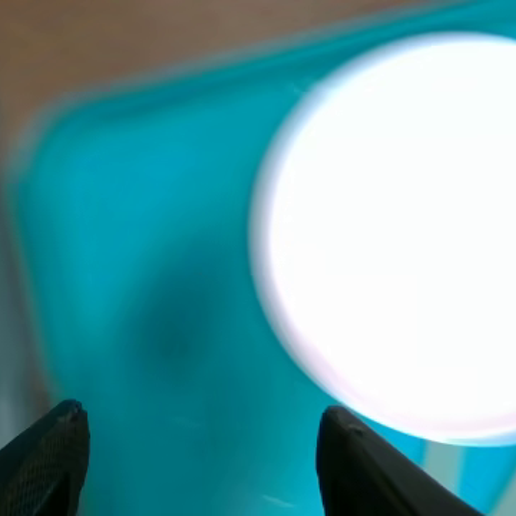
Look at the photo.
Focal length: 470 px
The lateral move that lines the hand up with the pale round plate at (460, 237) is 127 mm right.
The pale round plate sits 227 mm from the camera.
